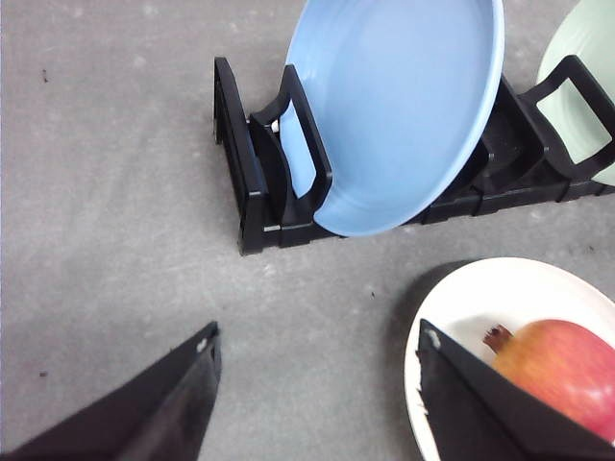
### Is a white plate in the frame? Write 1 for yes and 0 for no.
1

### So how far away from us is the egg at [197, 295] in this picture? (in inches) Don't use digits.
no egg visible

